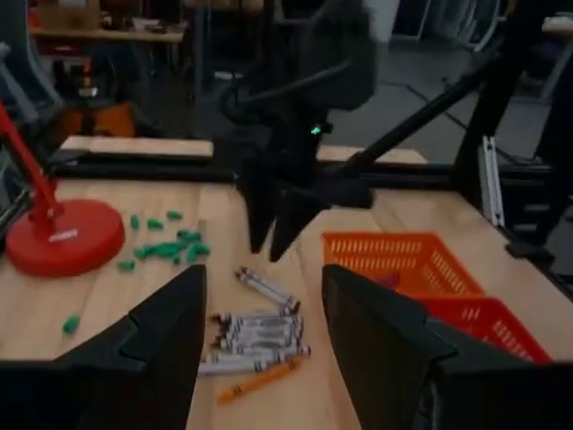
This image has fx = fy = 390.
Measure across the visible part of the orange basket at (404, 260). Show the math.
Actual size ≈ 15.3 cm
Edge pixels: (324, 262), (460, 264)
Size in pixels = √((460 − 324)² + (264 − 262)²) = 136 px
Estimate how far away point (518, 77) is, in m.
0.60
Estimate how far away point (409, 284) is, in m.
0.49
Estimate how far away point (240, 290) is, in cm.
46.8
